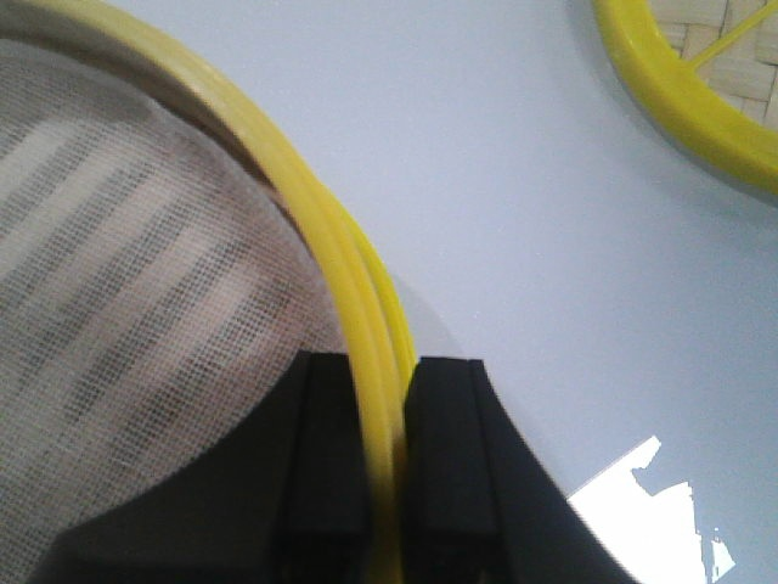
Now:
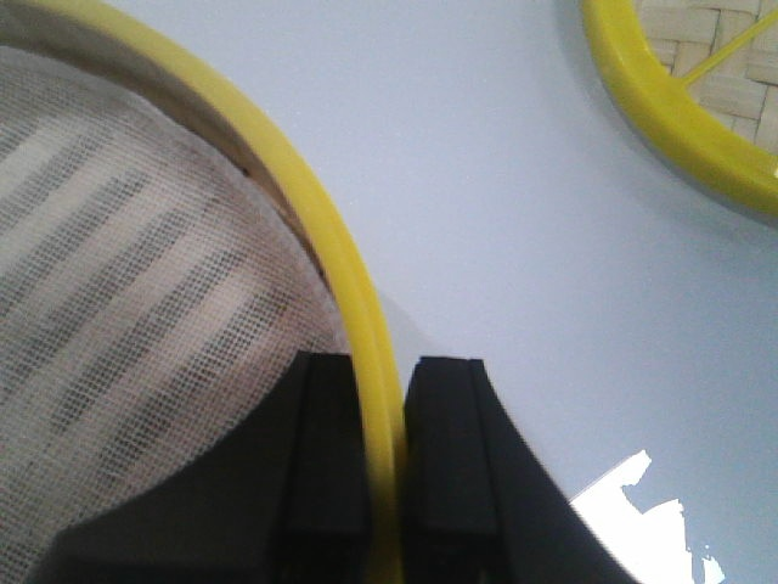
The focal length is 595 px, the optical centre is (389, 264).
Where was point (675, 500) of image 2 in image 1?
[684, 483]
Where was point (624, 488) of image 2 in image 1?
[634, 471]
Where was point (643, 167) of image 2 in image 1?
[652, 151]
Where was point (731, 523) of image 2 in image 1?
[741, 505]
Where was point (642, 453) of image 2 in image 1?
[652, 438]
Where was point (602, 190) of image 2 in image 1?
[611, 174]
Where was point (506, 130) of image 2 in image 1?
[514, 114]
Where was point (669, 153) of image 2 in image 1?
[678, 137]
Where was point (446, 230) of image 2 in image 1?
[455, 215]
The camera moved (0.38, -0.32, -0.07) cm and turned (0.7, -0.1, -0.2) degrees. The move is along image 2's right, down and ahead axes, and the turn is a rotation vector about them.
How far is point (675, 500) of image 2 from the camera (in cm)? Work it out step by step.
Match in image 1: (684, 483)
Lens distortion: small
Without the rotation = (684, 483) rotated by (-0.7, 0.1, 0.2) degrees = (686, 493)
Disparity in x = 686 - 675 = 11 px
Pixels from centre = 686 - 389 = 297 px
Depth = (focal length × move right - pixels from centre × move ahead) / disparity = (595 × 0.38 - 297 × (-0.07)) / 11 = (226.1 - (-20.79)) / 11 = 246.89 / 11 = 22.4 cm
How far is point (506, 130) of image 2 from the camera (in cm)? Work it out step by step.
Match in image 1: (514, 114)
Lens distortion: small
Without the rotation = (514, 114) rotated by (-0.7, 0.1, 0.2) degrees = (515, 122)
Disparity in x = 515 - 506 = 9 px, too small to triangulate
Estimated depth ≈ 26.3 cm
